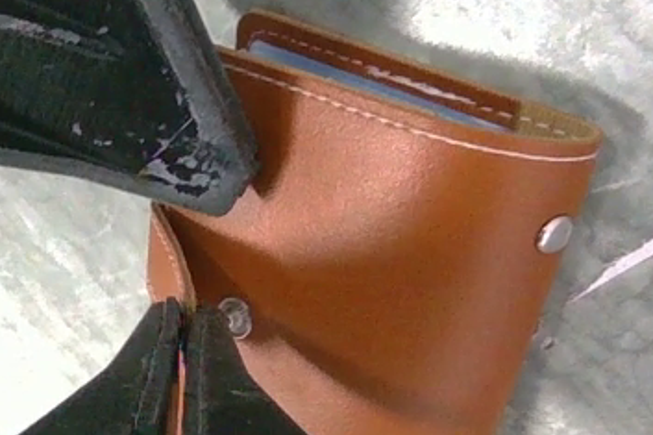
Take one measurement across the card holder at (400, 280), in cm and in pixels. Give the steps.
True size ≈ 5.6 cm
Edge pixels: (236, 205), (539, 317)
Apparent size = sqrt((539 - 236)^2 + (317 - 205)^2) = 323 px
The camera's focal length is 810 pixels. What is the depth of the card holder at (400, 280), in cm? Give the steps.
Depth = focal length * true size / apparent size = 810 * 5.6 / 323 = 14.0 cm
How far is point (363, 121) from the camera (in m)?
0.131
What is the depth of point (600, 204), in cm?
12.9
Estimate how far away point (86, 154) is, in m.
0.134
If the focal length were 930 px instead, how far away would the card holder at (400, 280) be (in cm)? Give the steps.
Depth = focal length * true size / apparent size = 930 * 5.6 / 323 = 16.1 cm
